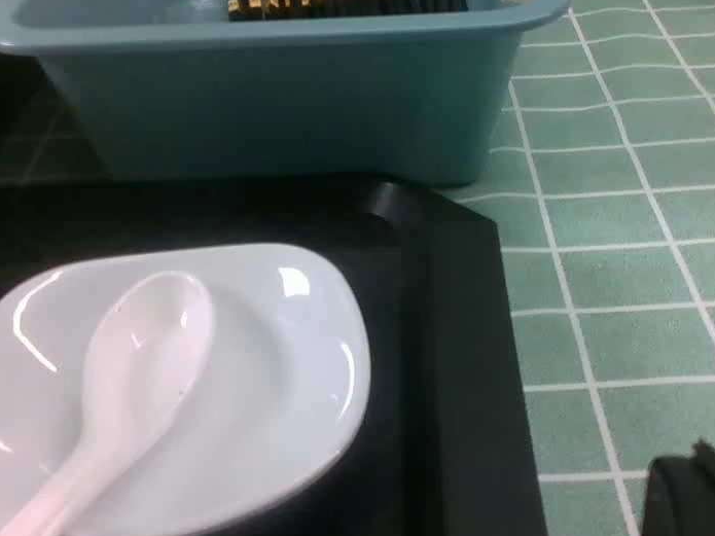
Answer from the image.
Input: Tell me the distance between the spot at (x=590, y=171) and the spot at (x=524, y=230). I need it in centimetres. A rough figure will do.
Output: 6 cm
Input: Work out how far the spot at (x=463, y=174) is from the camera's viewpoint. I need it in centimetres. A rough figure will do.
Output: 43 cm
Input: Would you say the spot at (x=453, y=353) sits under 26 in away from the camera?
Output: yes
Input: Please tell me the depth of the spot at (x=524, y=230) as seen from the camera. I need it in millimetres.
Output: 401 mm
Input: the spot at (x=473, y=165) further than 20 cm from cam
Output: yes
